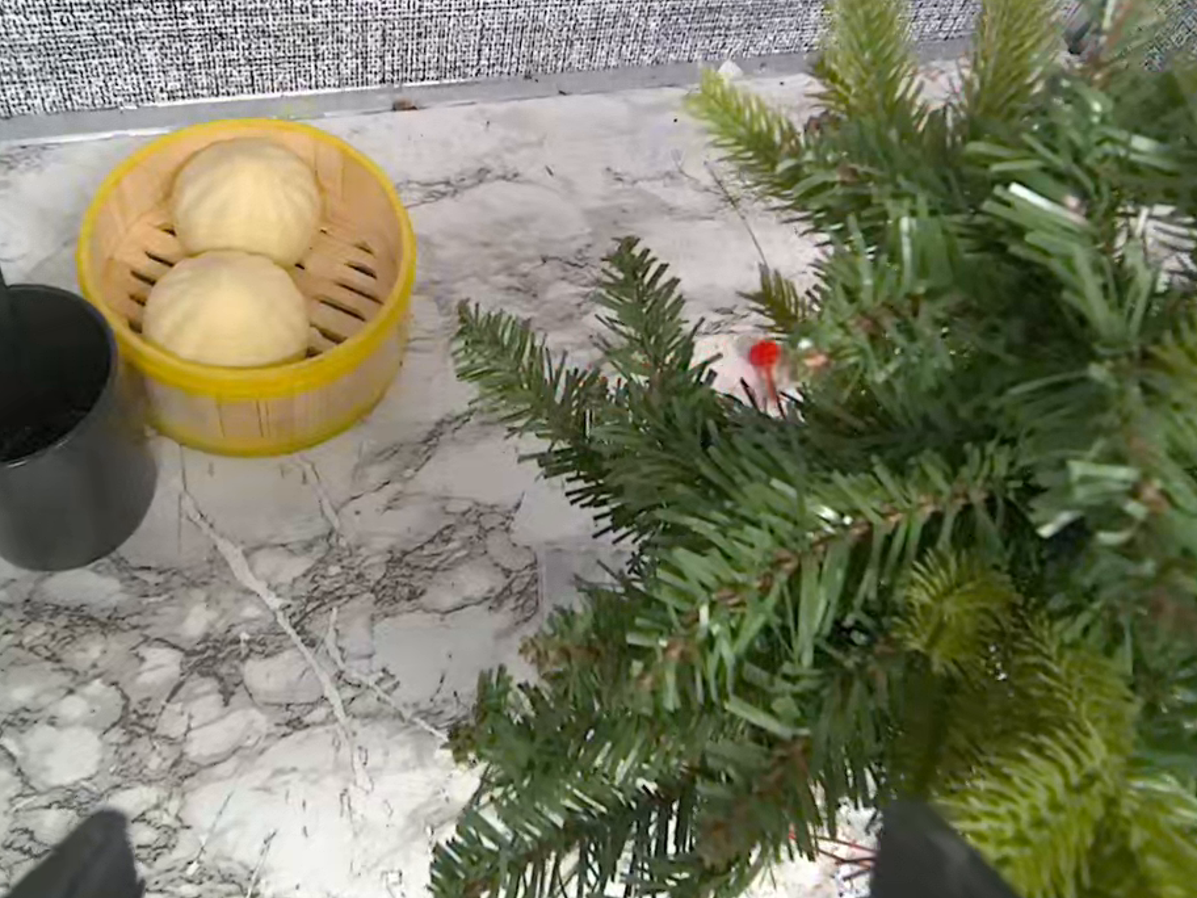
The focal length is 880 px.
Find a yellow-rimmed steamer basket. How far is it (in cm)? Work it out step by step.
Position in the image: (281, 408)
Edge pixels: (178, 131), (341, 429)
Span in pixels = √((341 - 178)² + (429 - 131)²) = 340 px
True span ≈ 17.3 cm
Distance from the camera = focal length × true span / span in pixels = 880 × 17.3 / 340 = 44.8 cm
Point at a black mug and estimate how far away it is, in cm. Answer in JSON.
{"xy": [19, 414], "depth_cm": 39.1}
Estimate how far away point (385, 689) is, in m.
0.391
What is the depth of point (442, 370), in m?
0.484
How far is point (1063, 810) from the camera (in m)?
0.158
